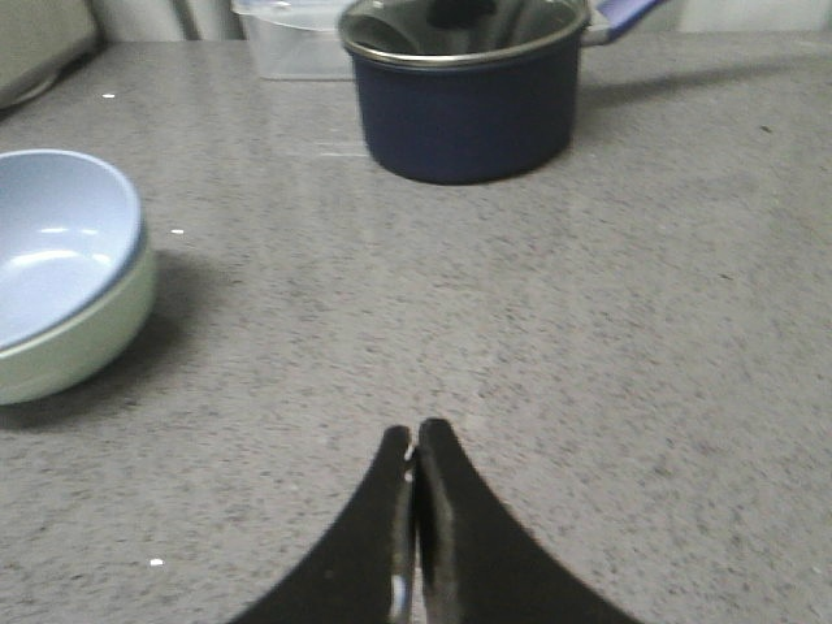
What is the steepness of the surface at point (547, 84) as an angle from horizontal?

88 degrees.

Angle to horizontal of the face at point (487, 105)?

87 degrees.

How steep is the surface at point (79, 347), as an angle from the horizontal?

76 degrees.

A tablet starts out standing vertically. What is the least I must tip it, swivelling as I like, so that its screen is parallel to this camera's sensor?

43 degrees.

